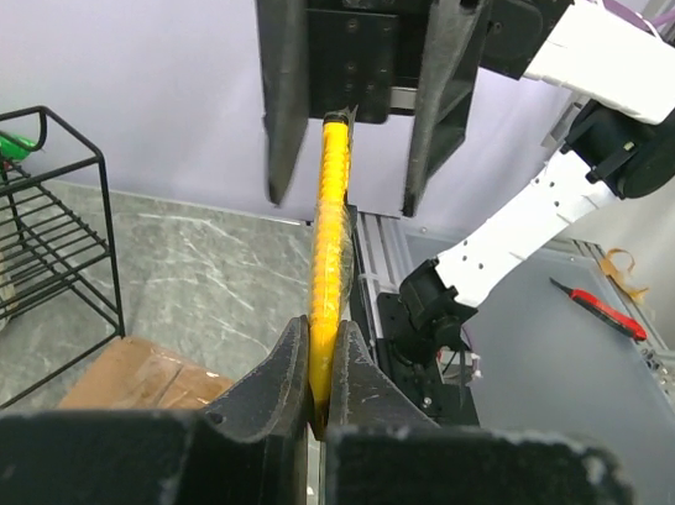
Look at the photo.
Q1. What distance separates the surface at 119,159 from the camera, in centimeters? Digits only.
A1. 73.4

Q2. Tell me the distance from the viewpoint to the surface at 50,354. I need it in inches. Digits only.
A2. 20.5

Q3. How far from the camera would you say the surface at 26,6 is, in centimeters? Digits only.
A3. 58.2

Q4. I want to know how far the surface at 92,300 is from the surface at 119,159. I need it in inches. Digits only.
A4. 9.9

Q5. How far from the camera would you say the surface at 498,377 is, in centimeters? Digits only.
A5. 68.7

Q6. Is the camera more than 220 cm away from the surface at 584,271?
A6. No.

